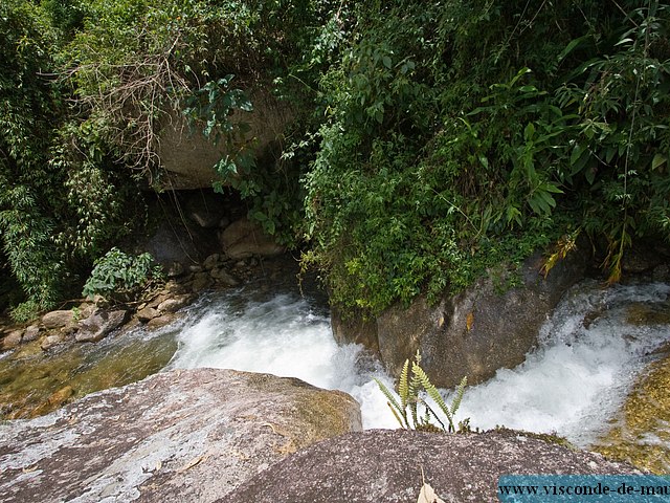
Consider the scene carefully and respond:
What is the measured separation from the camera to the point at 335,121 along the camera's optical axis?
14.7ft

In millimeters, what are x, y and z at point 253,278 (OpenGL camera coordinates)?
(-1572, -520, -7096)

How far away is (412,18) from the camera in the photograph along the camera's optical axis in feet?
12.0

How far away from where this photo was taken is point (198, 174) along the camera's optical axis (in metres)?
6.49

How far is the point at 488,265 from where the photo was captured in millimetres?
3336

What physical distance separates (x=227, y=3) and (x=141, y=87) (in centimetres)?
164

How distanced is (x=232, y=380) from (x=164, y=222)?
16.1 ft

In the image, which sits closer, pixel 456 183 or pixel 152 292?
pixel 456 183

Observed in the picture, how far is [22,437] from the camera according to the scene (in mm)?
3102

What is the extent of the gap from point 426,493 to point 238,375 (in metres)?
2.64

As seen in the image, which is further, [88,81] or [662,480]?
[88,81]

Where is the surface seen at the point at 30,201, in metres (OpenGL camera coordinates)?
(-5.12, 0.84, -6.22)

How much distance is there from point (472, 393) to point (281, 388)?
1770 millimetres

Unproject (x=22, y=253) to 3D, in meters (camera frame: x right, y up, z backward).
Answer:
(-5.26, -0.03, -6.23)

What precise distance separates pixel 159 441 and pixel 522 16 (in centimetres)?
442

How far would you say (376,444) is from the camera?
1.87 m

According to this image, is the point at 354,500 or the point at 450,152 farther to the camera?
the point at 450,152

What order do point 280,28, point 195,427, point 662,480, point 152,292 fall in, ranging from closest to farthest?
point 662,480, point 195,427, point 280,28, point 152,292

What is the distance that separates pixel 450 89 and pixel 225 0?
336 cm

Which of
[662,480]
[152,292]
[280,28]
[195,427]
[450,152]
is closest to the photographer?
[662,480]

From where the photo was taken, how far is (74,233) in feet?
21.6

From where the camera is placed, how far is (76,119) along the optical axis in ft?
20.8

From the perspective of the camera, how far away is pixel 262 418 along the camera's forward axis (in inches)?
104
